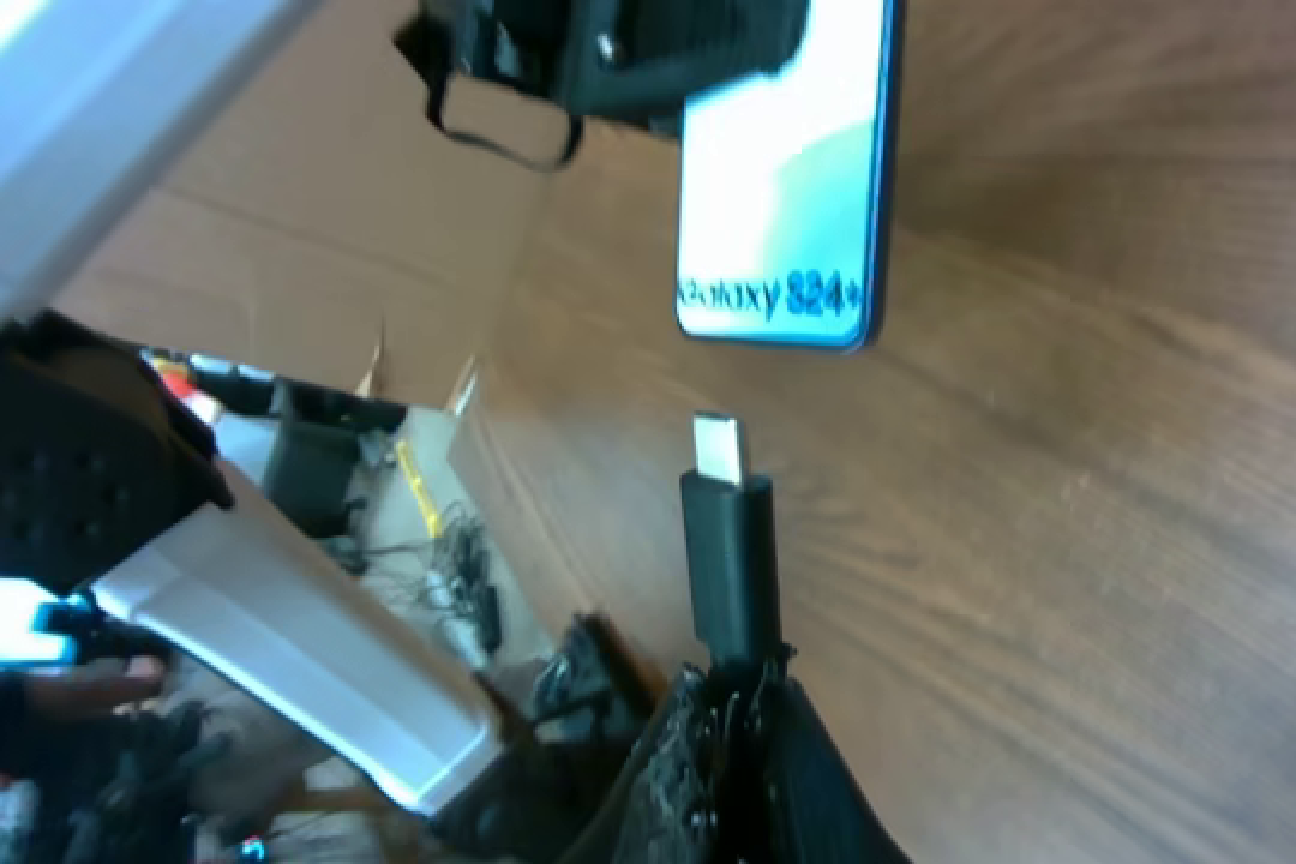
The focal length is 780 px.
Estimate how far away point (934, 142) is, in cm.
46.1
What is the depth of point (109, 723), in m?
1.404
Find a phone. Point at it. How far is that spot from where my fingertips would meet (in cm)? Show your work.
Where the fingertips would meet: pixel (754, 715), depth ~ 9.5 cm
Phone: pixel (788, 130), depth ~ 20.3 cm
Forward = object depth - fingertip depth = 20.3 - 9.5 = 10.8 cm
Right of the fingertips ~ 0.9 cm
Down from the fingertips ~ -11.3 cm
Distance = sqrt(forward**2 + right**2 + down**2) = sqrt(10.8**2 + 0.9**2 + (-11.3)**2) = 15.7 cm
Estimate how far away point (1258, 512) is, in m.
0.301
